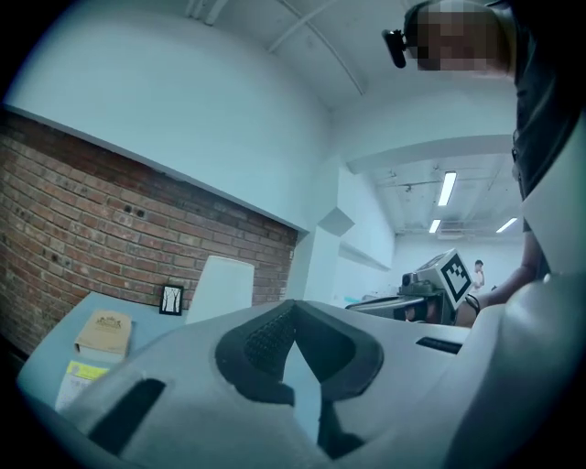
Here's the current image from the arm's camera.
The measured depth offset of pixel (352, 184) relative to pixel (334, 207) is 26 cm.
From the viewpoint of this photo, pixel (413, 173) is 221 cm away.
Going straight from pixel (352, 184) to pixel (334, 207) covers 48 cm.
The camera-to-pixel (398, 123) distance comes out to 91 cm.
